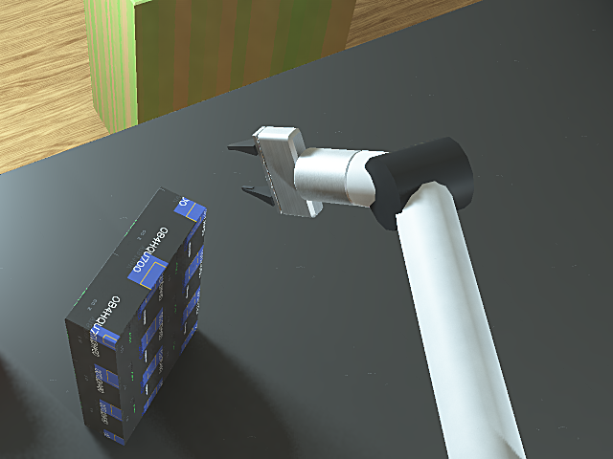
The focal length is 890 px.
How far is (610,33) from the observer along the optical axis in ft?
5.698

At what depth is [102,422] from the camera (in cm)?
112.8

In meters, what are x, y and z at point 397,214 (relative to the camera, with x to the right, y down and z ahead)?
(0.093, -0.015, 0.913)

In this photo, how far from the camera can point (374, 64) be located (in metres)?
1.607

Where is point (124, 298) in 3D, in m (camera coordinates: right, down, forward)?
(-0.193, 0.073, 0.942)

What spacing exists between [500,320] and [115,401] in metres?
0.602

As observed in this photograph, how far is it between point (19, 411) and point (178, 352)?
0.221m

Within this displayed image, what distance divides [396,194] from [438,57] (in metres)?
0.799

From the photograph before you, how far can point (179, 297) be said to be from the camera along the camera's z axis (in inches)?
42.95

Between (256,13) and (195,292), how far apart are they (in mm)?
1094

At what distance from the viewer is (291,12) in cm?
215.6

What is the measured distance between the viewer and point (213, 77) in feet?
7.178

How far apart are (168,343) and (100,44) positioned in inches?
49.26

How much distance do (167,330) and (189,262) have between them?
104mm

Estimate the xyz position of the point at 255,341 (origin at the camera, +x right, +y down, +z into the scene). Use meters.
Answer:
(-0.073, 0.160, 1.274)

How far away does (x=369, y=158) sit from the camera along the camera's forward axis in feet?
3.076

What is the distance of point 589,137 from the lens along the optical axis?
1.580m

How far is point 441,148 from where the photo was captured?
0.928m
